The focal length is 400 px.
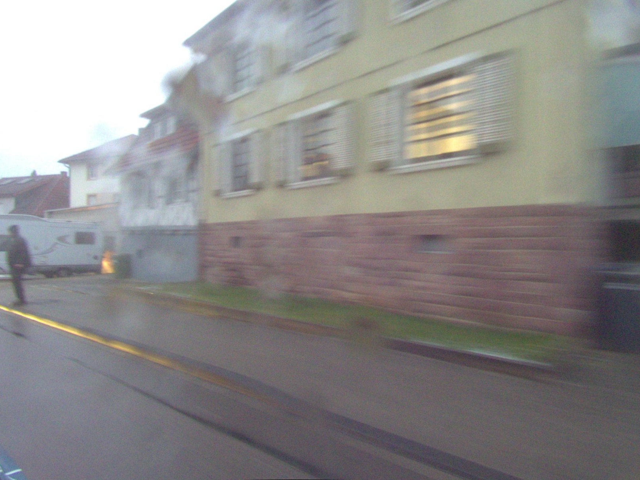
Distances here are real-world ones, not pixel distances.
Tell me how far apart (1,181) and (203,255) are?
48755mm

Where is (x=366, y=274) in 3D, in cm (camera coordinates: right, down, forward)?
(91, 66, 800)

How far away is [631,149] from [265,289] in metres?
7.56

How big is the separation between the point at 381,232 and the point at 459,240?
1523 millimetres

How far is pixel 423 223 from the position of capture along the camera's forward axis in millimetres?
7154

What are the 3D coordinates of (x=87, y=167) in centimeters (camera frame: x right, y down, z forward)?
(-2250, -686, 3727)

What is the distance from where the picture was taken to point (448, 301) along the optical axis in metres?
6.82

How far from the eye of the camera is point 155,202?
592 inches

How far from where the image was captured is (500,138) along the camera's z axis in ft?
20.5

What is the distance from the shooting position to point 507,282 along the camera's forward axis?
6165mm

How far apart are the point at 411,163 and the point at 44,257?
18.5 metres

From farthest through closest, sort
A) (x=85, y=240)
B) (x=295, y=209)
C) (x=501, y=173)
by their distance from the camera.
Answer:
(x=85, y=240)
(x=295, y=209)
(x=501, y=173)

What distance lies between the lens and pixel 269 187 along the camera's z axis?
33.5ft

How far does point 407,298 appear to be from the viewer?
7.37 m

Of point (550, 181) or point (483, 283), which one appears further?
point (483, 283)

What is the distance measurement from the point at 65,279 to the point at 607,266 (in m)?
20.0

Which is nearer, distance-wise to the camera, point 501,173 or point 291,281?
point 501,173

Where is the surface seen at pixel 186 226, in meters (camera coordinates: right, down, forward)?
(-4.57, -0.45, 13.43)

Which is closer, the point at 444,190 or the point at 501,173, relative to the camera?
the point at 501,173

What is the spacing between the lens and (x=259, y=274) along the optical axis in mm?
10446

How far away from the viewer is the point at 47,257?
18400 mm

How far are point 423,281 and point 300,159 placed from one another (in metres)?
4.35

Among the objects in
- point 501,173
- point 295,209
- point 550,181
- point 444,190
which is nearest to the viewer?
point 550,181
